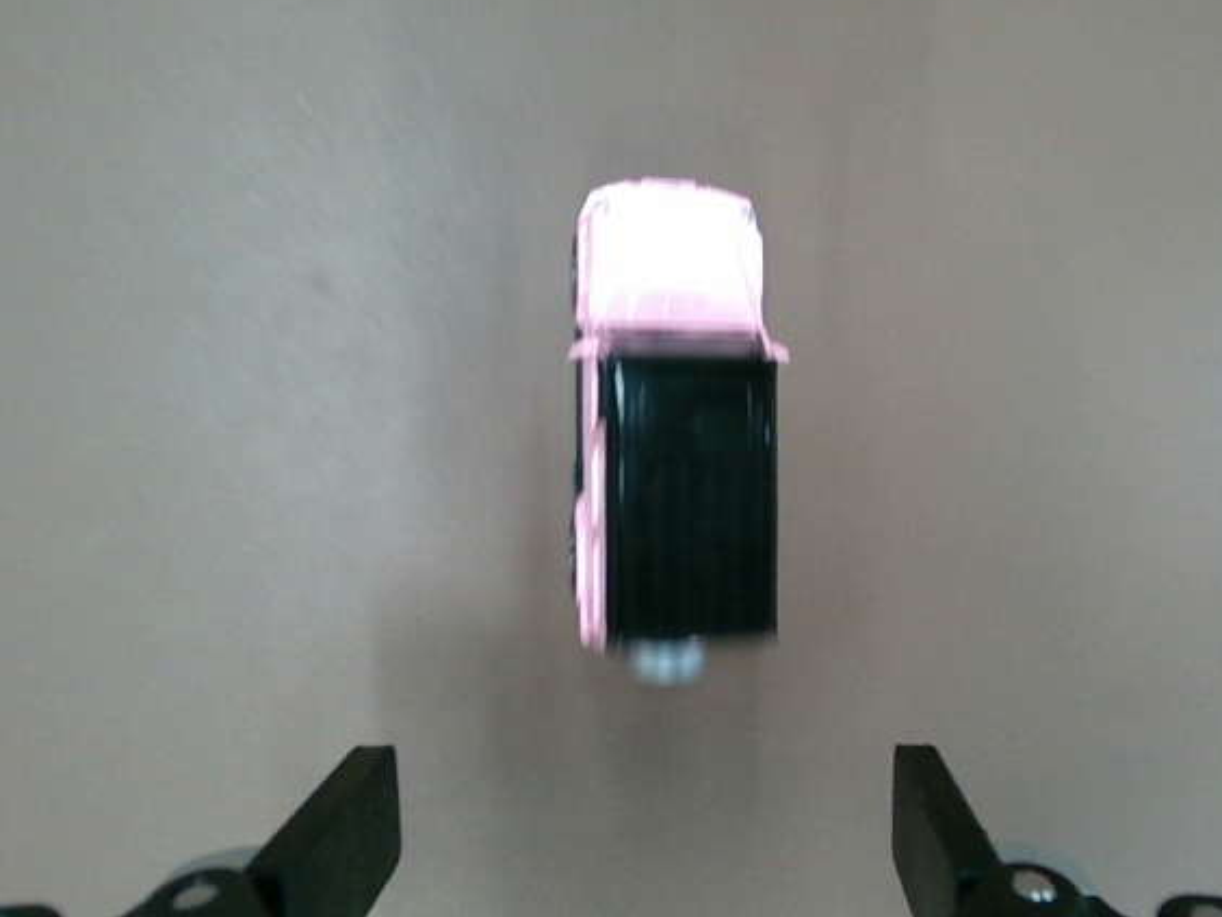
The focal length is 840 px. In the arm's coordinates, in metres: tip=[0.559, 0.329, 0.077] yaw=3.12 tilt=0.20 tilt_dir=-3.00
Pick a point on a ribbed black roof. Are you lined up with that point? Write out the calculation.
Ribbed black roof: pixel (687, 484)
Going straight down, the gripper lands at: (610, 644)
Gap right in the picture ≈ 0.009 m
Gap up in the picture ≈ 0.054 m
Picture right, in the arm's axes = (cos(yaw), sin(yaw)) = (cos(3.12), sin(3.12)) = (-1.000, 0.022)
Picture up, in the arm's axes = (-sin(yaw), cos(yaw)) = (-0.022, -1.000)
Move = gap right · picture right + gap up · picture up = 0.009 · (-1.000, 0.022) + 0.054 · (-0.022, -1.000) = (-0.010, -0.054) m
Goal = tip + move = (0.559, 0.329) + (-0.010, -0.054) = (0.549, 0.275) m
Length of the move = √((-0.010)² + (-0.054)²) = 0.055 m
Lined up (within 0.02 m)? 0.055 ≥ 0.02, so no
